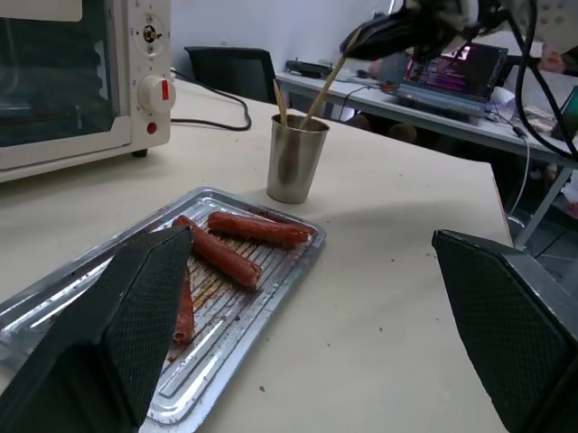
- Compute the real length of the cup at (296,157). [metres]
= 0.101
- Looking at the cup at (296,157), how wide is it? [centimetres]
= 5.3
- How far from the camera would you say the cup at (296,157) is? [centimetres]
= 37.5
